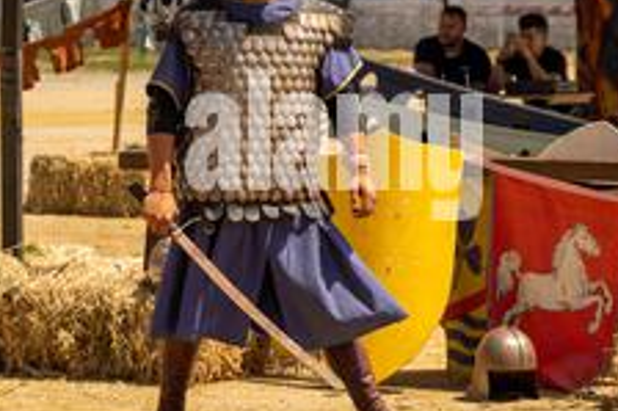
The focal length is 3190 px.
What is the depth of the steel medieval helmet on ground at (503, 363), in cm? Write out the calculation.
Endpoints: (504, 324), (504, 400)
Physical span ≈ 27.0 cm
Span in the image = 400 − 324 = 76 px
Distance = focal length × physical span / span in the image = 3190 × 27.0 / 76 = 1133.3 cm
